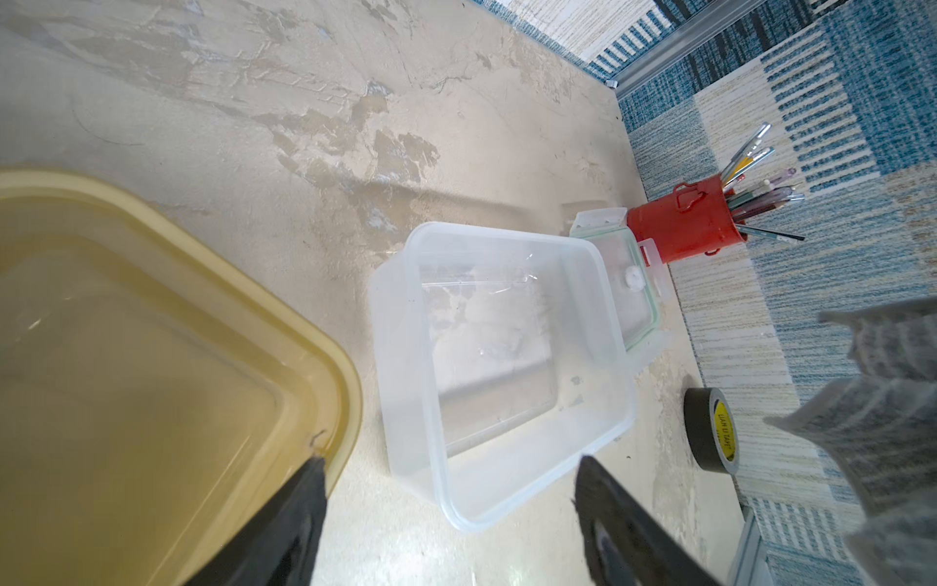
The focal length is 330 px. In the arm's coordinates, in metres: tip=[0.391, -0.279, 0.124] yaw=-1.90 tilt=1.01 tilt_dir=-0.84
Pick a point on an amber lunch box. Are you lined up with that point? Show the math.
Amber lunch box: at (152, 355)
Going straight down, the gripper lands at: (330, 446)
Error right in the picture: about -0.080 m
Error up in the picture: about 0.037 m
Picture right, in the arm's axes = (cos(yaw), sin(yaw)) = (cos(-1.90), sin(-1.90)) = (-0.323, -0.946)
Picture up, in the arm's axes = (-sin(yaw), cos(yaw)) = (0.946, -0.323)
Move = error right * picture right + error up * picture up = -0.080 * (-0.323, -0.946) + 0.037 * (0.946, -0.323) = (0.061, 0.064) m
Goal = tip + move = (0.391, -0.279) + (0.061, 0.064) = (0.452, -0.215) m
Distance to move = sqrt(0.061^2 + 0.064^2) = 0.088 m
Lined up (within 0.02 m)? 0.088 >= 0.02, so no
